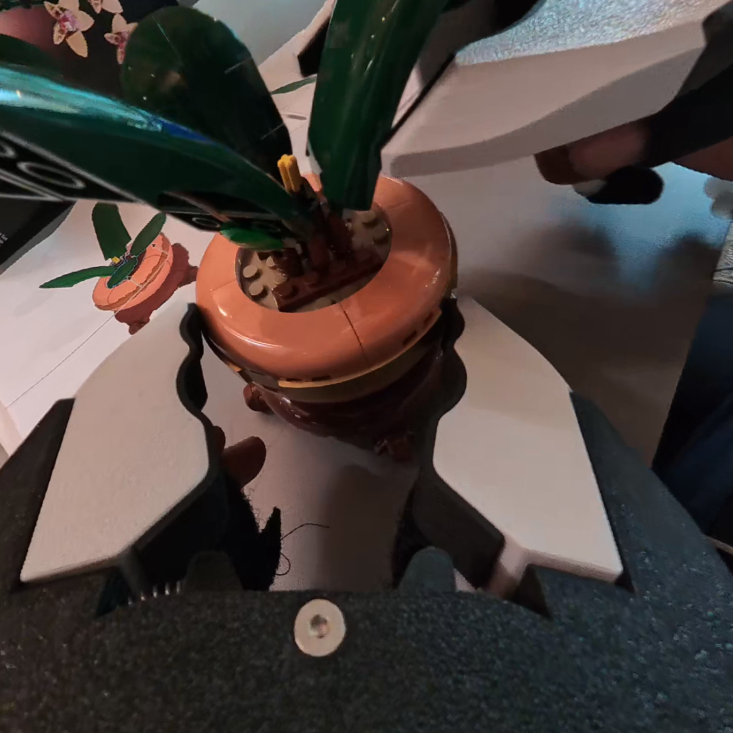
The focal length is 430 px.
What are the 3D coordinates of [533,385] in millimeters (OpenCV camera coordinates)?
(34, 3, 95)

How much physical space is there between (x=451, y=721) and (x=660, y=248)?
0.20 meters

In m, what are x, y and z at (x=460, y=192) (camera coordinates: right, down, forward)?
(0.048, -0.094, 0.228)

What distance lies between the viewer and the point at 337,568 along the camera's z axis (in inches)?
5.94

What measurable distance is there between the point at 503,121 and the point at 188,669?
0.10 metres

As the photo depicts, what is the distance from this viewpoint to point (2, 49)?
0.733 ft

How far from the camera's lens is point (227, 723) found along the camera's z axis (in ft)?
0.15

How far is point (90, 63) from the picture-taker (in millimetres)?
265

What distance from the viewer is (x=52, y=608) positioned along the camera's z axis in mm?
54

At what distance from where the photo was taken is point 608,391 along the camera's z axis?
165 millimetres

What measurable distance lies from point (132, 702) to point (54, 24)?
0.37 m

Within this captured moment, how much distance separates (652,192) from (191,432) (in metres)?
0.19

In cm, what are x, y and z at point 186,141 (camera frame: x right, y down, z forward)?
(-2.8, -3.5, 6.1)

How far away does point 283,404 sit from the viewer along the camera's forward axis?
0.14 m

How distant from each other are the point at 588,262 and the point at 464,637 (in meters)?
0.18

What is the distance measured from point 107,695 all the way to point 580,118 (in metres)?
0.11

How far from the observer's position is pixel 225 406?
0.618 ft

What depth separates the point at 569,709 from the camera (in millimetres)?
49
